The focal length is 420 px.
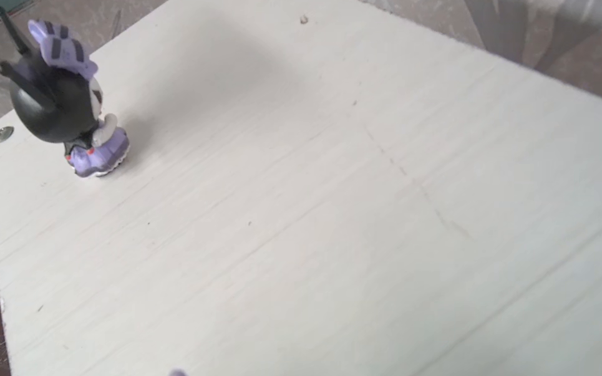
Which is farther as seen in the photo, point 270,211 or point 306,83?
point 306,83

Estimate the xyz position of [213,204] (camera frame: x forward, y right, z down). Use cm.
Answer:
(15.3, -3.3, 0.6)

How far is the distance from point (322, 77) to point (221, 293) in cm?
9.6

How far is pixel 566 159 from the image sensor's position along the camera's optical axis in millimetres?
141

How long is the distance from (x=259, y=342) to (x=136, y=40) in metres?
0.192

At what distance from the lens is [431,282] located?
123 millimetres

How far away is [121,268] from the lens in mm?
143

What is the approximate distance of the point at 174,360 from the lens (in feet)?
0.391

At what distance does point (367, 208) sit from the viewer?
141 millimetres

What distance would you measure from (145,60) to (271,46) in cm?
7.3

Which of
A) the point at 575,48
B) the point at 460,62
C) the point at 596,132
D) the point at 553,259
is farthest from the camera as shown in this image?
the point at 575,48

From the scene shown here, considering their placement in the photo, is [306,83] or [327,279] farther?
[306,83]

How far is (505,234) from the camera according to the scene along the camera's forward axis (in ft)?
0.423

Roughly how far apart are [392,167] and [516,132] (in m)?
0.036

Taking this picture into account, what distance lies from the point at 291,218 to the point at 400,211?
1.32 inches

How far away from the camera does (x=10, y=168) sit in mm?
193

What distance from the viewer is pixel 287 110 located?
17.6 cm

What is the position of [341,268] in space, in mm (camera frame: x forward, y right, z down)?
(130, 11, 23)

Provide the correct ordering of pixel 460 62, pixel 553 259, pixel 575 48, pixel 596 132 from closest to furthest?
pixel 553 259 → pixel 596 132 → pixel 460 62 → pixel 575 48

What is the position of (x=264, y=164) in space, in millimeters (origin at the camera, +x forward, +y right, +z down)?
(161, -15, -8)

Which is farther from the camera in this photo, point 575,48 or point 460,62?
point 575,48

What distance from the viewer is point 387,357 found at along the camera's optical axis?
113 mm

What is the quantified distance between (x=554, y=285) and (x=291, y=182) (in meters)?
0.077
